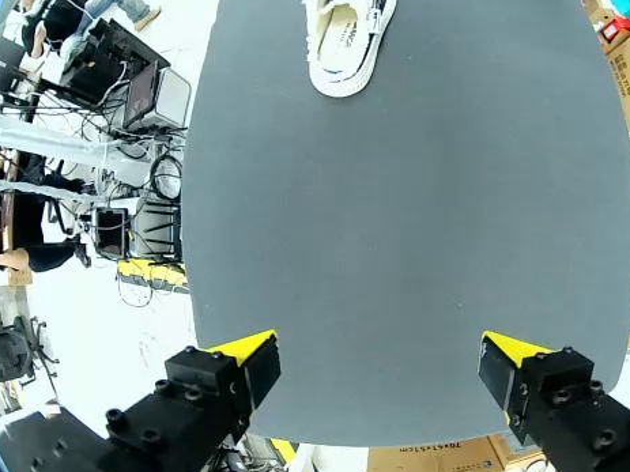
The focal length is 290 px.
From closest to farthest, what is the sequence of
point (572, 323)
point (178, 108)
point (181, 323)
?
1. point (572, 323)
2. point (178, 108)
3. point (181, 323)

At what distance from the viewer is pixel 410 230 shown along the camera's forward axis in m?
0.310

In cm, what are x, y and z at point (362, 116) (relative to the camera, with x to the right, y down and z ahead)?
(5.3, -14.4, 32.0)

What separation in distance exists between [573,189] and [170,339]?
1.676 meters

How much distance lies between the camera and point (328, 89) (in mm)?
320

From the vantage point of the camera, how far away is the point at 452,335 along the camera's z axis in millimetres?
300

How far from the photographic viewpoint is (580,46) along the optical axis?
23.2 centimetres

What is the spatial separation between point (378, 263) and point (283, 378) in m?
0.203

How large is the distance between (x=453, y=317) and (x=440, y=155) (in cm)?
19.4

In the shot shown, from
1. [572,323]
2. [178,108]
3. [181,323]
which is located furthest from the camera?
[181,323]

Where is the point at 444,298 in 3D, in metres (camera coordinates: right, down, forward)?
(0.147, 0.075, 0.302)

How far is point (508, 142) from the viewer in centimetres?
27.8

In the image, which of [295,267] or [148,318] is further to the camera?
[148,318]

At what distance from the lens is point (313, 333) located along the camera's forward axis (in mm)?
338

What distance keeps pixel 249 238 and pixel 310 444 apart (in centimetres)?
31.2

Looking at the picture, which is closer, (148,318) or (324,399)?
(324,399)

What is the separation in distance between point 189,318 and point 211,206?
1.140 m

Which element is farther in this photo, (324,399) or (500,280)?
(324,399)

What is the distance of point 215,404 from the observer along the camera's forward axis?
0.206 feet

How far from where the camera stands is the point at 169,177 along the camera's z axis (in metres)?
1.158

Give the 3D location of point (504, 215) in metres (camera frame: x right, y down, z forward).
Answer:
(0.220, -0.023, 0.283)

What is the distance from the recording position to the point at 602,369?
0.776 ft

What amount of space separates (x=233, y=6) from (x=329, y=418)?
66.9cm
